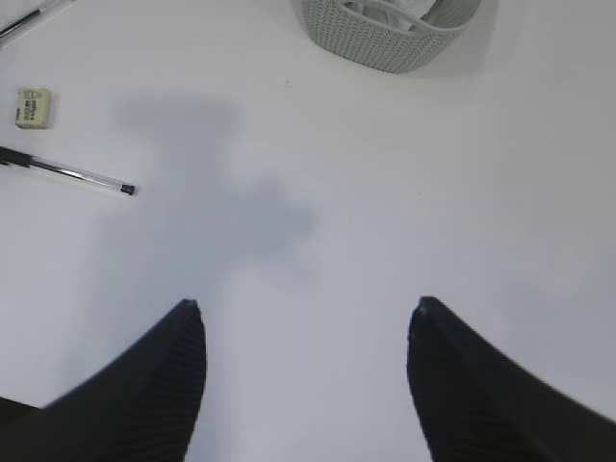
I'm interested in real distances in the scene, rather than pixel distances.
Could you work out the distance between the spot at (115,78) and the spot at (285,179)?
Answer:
17.3 cm
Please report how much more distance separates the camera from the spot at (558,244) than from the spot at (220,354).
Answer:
6.8 cm
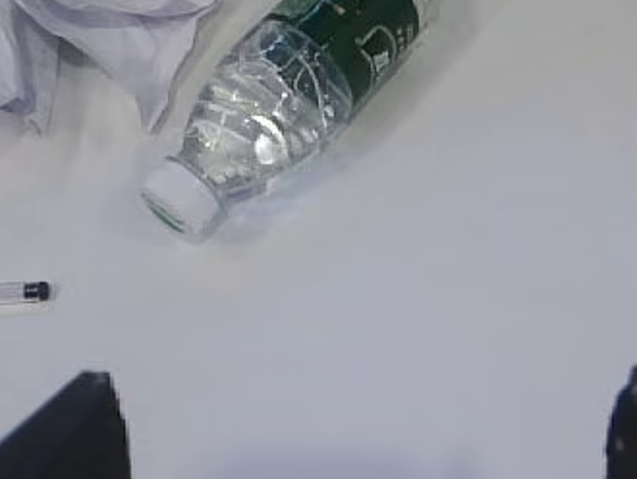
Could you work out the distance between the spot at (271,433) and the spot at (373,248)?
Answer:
9.2 cm
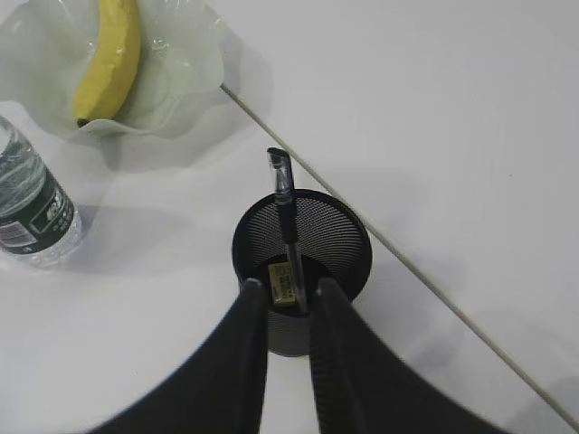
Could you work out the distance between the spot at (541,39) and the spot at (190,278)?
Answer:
49.0 cm
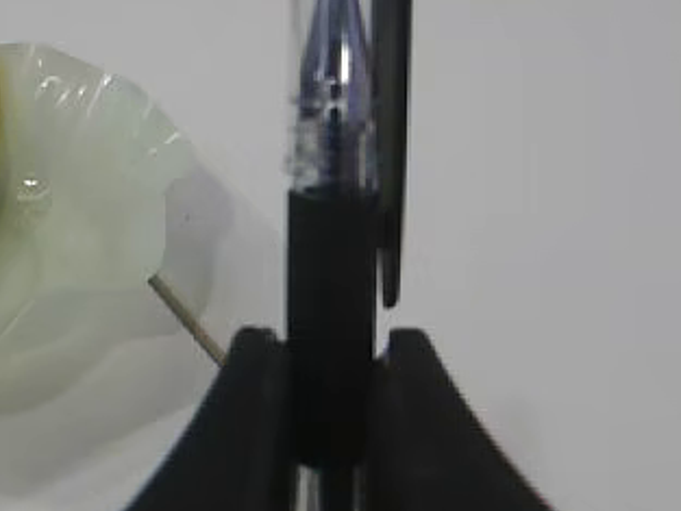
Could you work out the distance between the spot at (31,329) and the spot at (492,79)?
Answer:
34.3 cm
